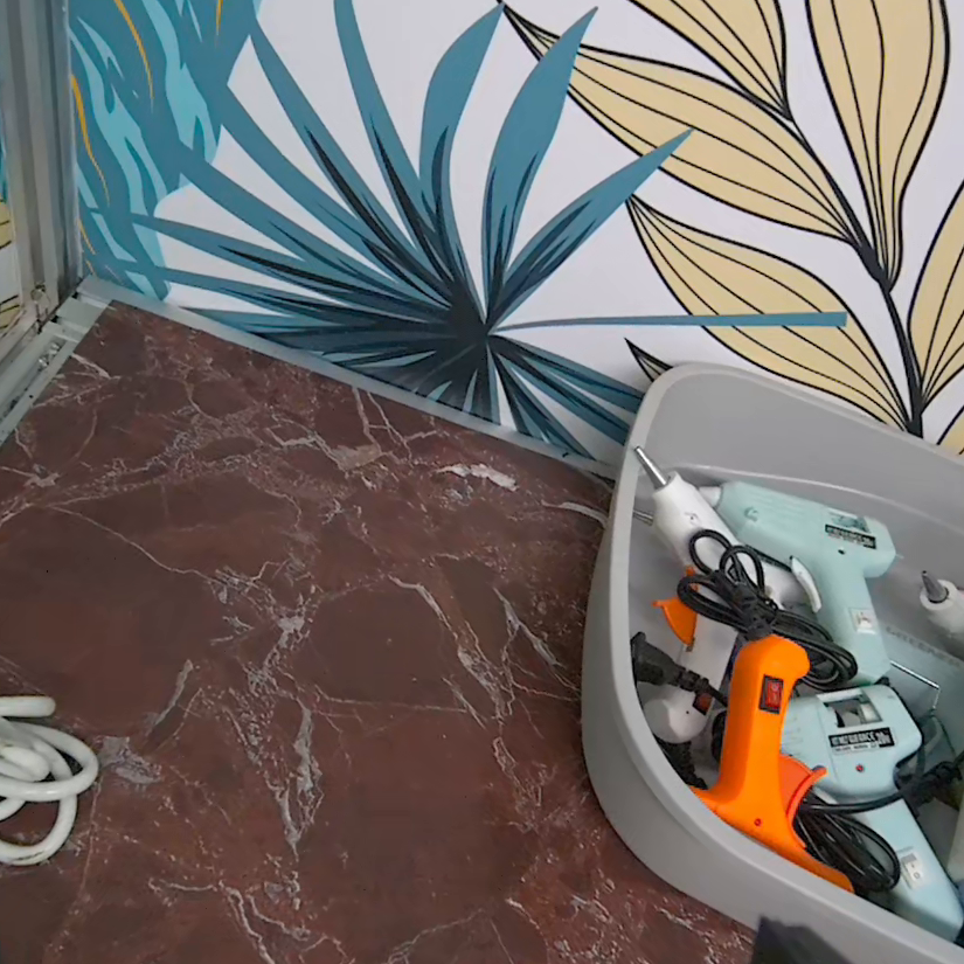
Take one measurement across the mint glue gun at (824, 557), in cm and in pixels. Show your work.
Actual size ~ 6.1 cm
Edge pixels: (797, 581), (872, 518)
Size in pixels = sqrt((872 - 797)**2 + (581 - 518)**2) = 98 px
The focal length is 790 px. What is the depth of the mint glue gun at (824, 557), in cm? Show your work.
Depth = focal length * actual size / size in pixels = 790 * 6.1 / 98 = 49.2 cm
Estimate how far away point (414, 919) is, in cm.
35.4
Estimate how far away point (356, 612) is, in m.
0.445
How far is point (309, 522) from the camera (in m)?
0.476
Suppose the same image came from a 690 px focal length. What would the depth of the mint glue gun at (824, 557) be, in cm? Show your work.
Depth = focal length * actual size / size in pixels = 690 * 6.1 / 98 = 42.9 cm
